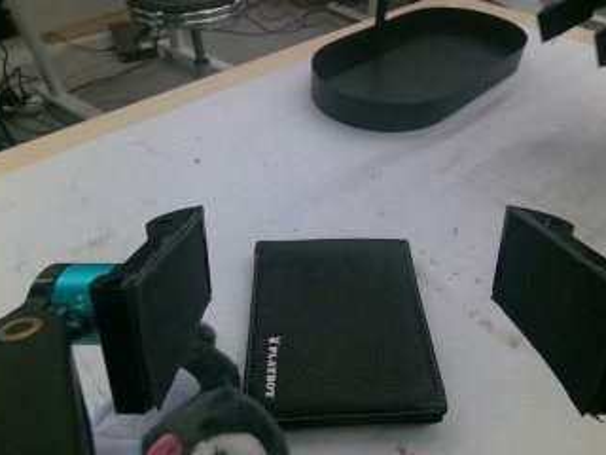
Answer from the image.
Operator: Assuming the axes x forward, y left, z up, what is the location of the wallet in millimetres relative to the camera?
Robot: [219, -16, -54]
Operator: What are the coordinates, in millimetres, of the plush toy in a camera-centered frame with axes x forward, y left, z up?
Robot: [144, 34, -71]
